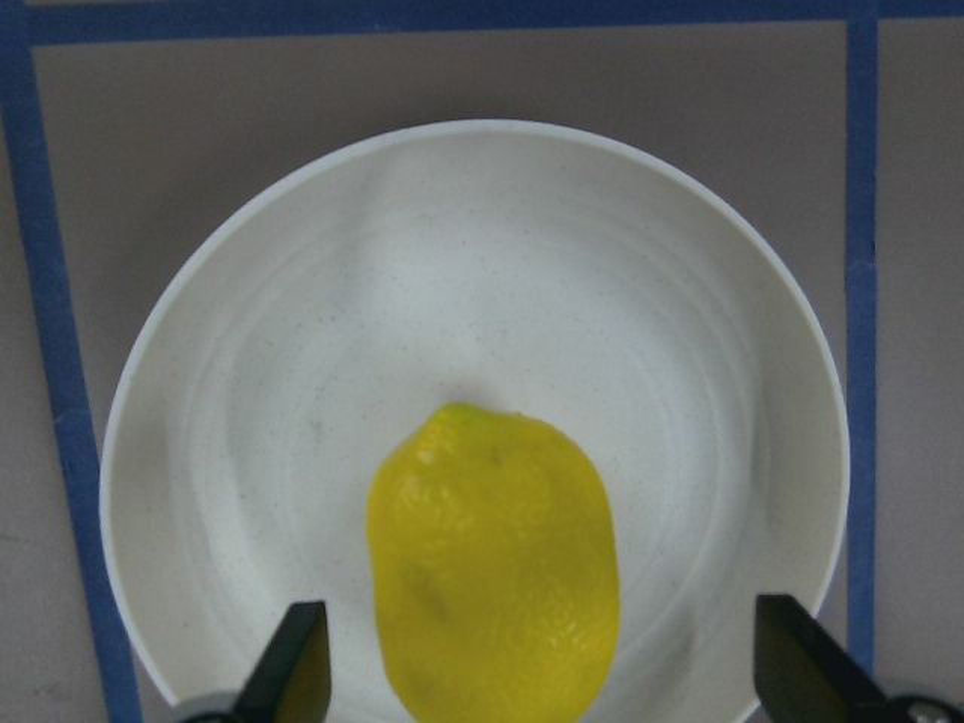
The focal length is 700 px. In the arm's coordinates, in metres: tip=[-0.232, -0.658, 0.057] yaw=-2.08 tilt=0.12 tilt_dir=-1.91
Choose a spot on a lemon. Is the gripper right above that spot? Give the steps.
Lemon: at (493, 546)
Where the gripper would land: (536, 613)
Error right in the picture ~ -0.011 m
Error up in the picture ~ 0.020 m
Picture right, in the arm's axes = (cos(yaw), sin(yaw)) = (cos(-2.08), sin(-2.08)) = (-0.487, -0.873)
Picture up, in the arm's axes = (-sin(yaw), cos(yaw)) = (0.873, -0.487)
Move = error right * picture right + error up * picture up = -0.011 * (-0.487, -0.873) + 0.020 * (0.873, -0.487) = (0.023, 0.000) m
Target = tip + move = (-0.232, -0.658) + (0.023, 0.000) = (-0.209, -0.658) m
Distance to move = sqrt(0.023**2 + 0.000**2) = 0.023 m
Lined up (within 0.02 m)? 0.023 >= 0.02, so no
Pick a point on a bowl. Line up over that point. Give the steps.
Bowl: at (536, 270)
Where the gripper would land: (536, 613)
Error right in the picture ~ 0.009 m
Error up in the picture ~ 0.080 m
Picture right, in the arm's axes = (cos(yaw), sin(yaw)) = (cos(-2.08), sin(-2.08)) = (-0.487, -0.873)
Picture up, in the arm's axes = (-sin(yaw), cos(yaw)) = (0.873, -0.487)
Move = error right * picture right + error up * picture up = 0.009 * (-0.487, -0.873) + 0.080 * (0.873, -0.487) = (0.065, -0.047) m
Target = tip + move = (-0.232, -0.658) + (0.065, -0.047) = (-0.167, -0.705) m
Distance to move = sqrt(0.065**2 + (-0.047)**2) = 0.080 m
Lined up before the move (within 0.02 m)? 0.080 >= 0.02, so no
